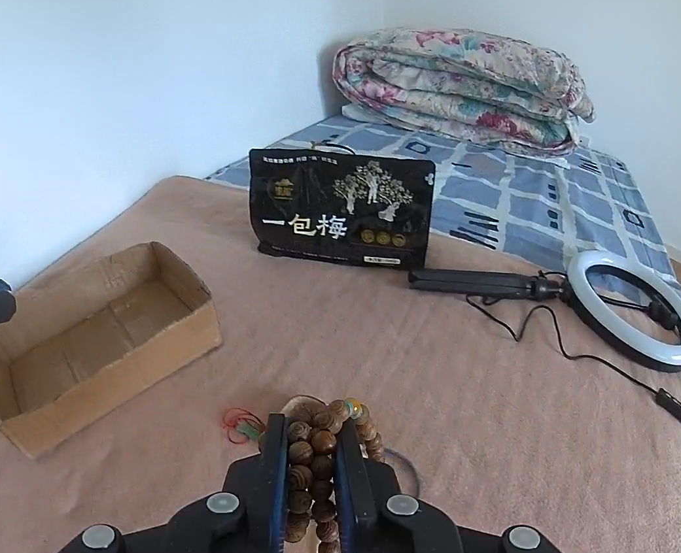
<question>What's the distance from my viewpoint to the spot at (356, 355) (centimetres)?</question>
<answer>roughly 41.2 cm</answer>
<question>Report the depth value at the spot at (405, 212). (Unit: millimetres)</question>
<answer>roughly 491 mm</answer>
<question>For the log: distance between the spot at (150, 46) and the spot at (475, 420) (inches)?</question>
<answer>roughly 30.3 in</answer>
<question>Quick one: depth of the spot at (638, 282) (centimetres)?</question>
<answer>roughly 54.9 cm</answer>
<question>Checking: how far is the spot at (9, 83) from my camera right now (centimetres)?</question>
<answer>roughly 38.3 cm</answer>
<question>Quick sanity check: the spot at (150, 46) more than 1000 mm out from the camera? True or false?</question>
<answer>false</answer>
